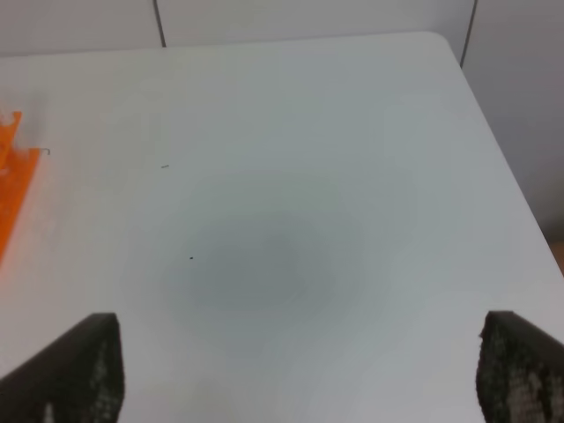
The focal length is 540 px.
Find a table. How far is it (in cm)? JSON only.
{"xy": [436, 45], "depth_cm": 68.4}
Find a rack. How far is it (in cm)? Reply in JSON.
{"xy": [13, 195], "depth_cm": 49.8}
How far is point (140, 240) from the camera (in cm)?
47.5
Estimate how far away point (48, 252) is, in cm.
46.8
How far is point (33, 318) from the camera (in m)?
0.424
